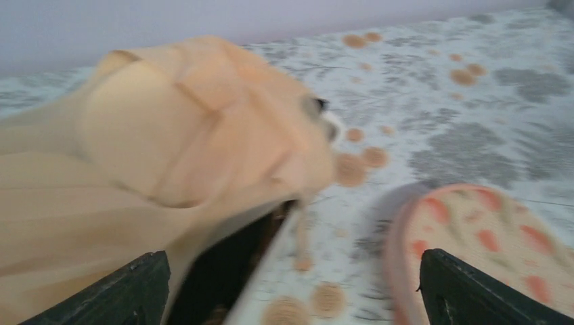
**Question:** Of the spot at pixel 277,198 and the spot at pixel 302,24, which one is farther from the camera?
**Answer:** The spot at pixel 302,24.

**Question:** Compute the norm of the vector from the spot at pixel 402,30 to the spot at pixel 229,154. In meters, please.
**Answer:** 0.477 m.

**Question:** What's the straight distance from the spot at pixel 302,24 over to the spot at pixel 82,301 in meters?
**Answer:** 0.487 m.

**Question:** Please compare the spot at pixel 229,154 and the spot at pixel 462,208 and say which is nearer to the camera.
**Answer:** The spot at pixel 229,154.

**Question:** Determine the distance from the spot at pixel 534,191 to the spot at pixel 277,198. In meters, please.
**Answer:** 0.333 m.

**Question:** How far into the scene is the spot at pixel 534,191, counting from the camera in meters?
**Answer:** 0.341 m.

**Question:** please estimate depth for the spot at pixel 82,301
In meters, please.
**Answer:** 0.062 m.

